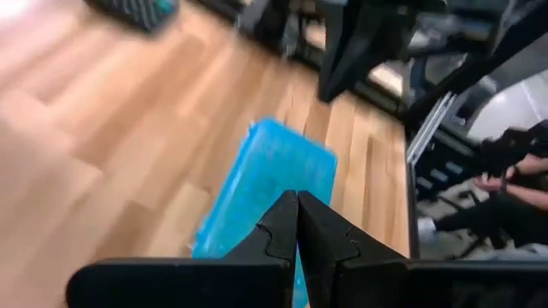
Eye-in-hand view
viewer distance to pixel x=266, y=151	13.0 in
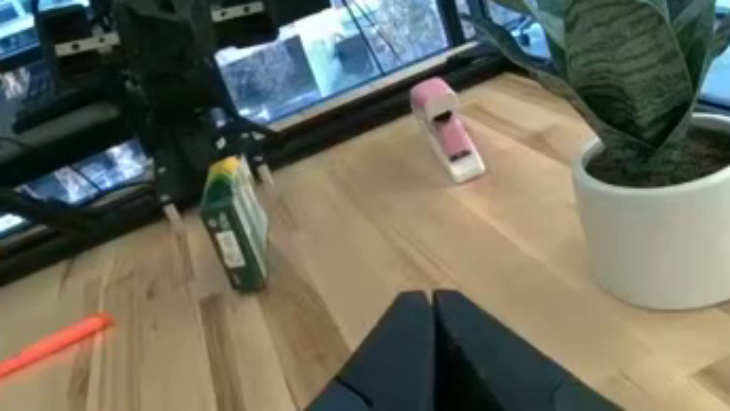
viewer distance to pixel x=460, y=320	3.6 in
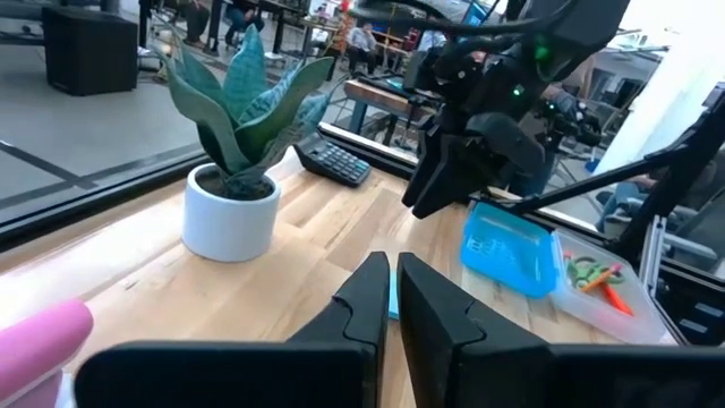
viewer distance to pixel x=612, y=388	1.4 in
